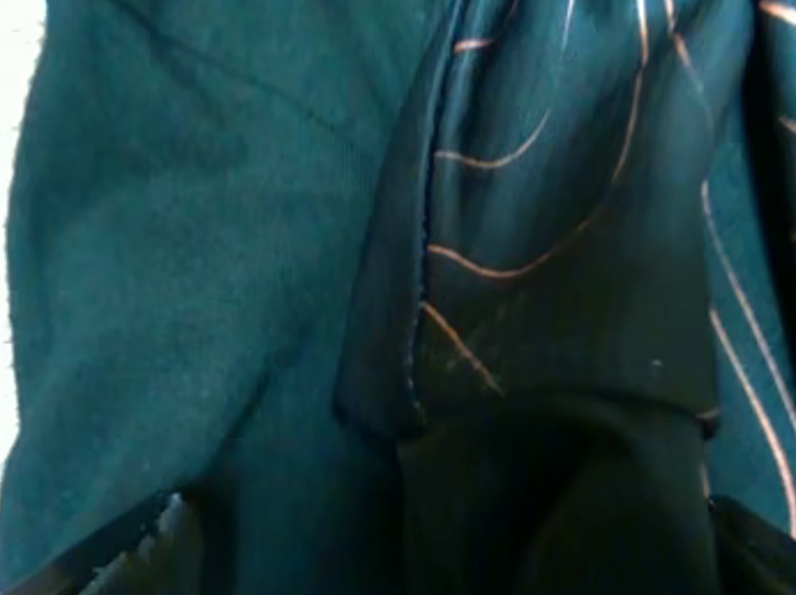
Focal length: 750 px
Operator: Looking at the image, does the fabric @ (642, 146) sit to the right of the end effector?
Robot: Yes
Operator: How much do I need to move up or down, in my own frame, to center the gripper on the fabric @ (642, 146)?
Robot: 4.6 cm up
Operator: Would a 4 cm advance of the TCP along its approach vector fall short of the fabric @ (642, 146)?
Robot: No
